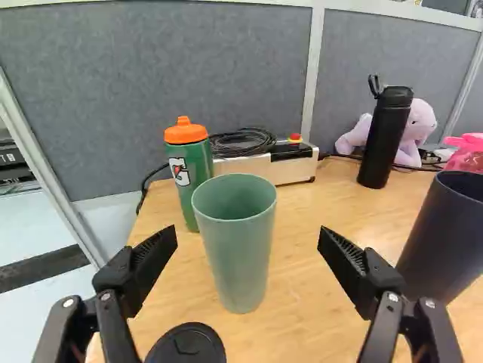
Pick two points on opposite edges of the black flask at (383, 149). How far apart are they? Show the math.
Real size ~ 25.1 cm
Edges: (379, 188), (391, 86)
Apparent size = sqrt((391 - 379)**2 + (188 - 86)**2) = 103 px
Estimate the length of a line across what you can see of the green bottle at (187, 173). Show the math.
Real size ~ 6.9 cm
Edges: (172, 176), (212, 169)
Apparent size = sqrt((212 - 172)**2 + (176 - 169)**2) = 41 px
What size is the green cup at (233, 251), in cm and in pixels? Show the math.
Real size ~ 17.9 cm
Edges: (233, 174), (233, 311)
Apparent size = 311 - 174 = 137 px
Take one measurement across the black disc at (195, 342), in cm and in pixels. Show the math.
Real size ~ 7.8 cm
Edges: (156, 342), (221, 342)
Apparent size = 221 - 156 = 65 px
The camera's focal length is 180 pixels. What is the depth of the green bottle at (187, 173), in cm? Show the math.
Distance from the camera = focal length * real size / apparent size = 180 * 6.9 / 41 = 30.3 cm
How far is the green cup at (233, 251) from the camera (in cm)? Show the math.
Distance from the camera = focal length * real size / apparent size = 180 * 17.9 / 137 = 23.5 cm
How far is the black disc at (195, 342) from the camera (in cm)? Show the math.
Distance from the camera = focal length * real size / apparent size = 180 * 7.8 / 65 = 21.6 cm
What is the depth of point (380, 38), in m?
0.612
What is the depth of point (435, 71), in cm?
73.5
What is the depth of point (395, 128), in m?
0.422
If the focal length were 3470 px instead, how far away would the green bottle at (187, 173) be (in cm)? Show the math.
Distance from the camera = focal length * real size / apparent size = 3470 * 6.9 / 41 = 584.0 cm
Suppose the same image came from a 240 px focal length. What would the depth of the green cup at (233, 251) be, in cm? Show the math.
Distance from the camera = focal length * real size / apparent size = 240 * 17.9 / 137 = 31.4 cm
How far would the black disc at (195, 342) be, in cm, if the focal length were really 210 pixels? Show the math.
Distance from the camera = focal length * real size / apparent size = 210 * 7.8 / 65 = 25.2 cm
